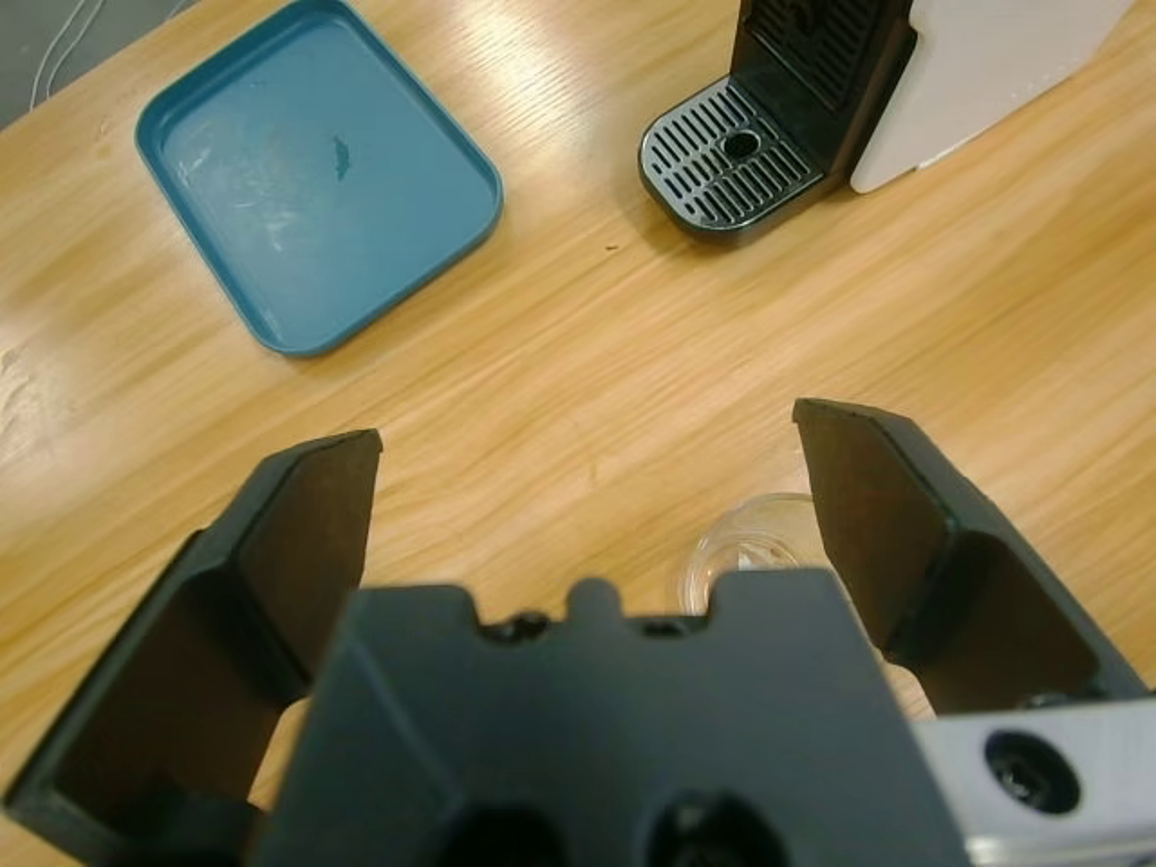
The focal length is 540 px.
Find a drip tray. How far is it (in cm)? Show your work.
Position in the image: (725, 167)
Edge pixels: (671, 210), (772, 119)
Apparent span = √((772 - 671)² + (210 - 119)²) = 136 px
Physical span ≈ 7.5 cm
Distance from the camera = focal length × physical span / apparent span = 540 × 7.5 / 136 = 29.8 cm
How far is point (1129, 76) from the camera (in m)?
0.305
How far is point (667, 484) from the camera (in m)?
0.278
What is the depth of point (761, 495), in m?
0.273
